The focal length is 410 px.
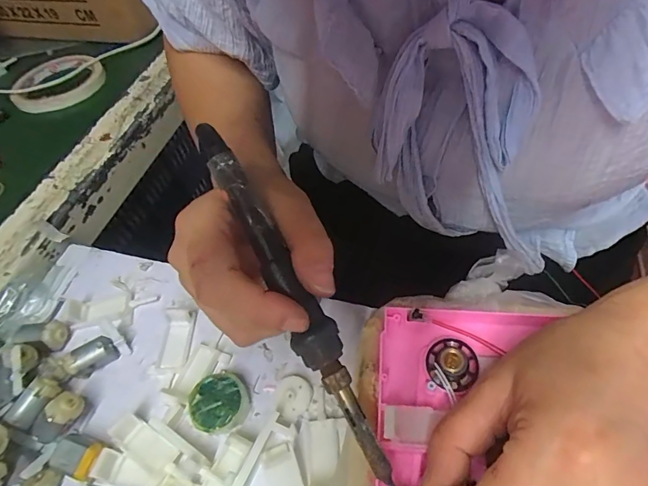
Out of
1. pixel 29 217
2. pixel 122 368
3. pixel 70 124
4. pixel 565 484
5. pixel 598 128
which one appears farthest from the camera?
pixel 70 124

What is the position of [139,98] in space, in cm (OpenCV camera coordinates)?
(-19.6, -15.5, 43.9)

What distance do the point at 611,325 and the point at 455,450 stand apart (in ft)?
0.284

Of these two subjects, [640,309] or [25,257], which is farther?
[25,257]

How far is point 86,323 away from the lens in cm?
30.6

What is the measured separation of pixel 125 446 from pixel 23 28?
627 millimetres

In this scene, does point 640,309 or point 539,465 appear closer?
point 539,465

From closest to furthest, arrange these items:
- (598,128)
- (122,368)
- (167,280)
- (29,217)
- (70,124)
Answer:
1. (598,128)
2. (122,368)
3. (167,280)
4. (29,217)
5. (70,124)

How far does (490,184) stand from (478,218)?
0.050 meters

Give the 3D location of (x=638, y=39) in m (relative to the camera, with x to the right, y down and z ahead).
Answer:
(0.137, -0.089, 0.164)

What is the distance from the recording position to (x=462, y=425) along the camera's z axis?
176 millimetres

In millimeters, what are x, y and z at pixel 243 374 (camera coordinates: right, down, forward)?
(-52, 85, 273)

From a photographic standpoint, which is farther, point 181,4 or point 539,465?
point 181,4

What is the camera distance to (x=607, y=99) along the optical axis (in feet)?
0.590

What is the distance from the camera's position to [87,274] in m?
0.333

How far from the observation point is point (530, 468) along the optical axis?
0.134 metres

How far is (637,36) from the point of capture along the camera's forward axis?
0.537ft

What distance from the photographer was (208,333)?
29.3cm

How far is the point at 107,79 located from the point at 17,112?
10.0 centimetres

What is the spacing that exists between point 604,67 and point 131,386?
32.3 centimetres

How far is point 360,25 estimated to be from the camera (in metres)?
0.209

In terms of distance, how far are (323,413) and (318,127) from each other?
0.606 ft

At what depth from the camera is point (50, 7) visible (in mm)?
517
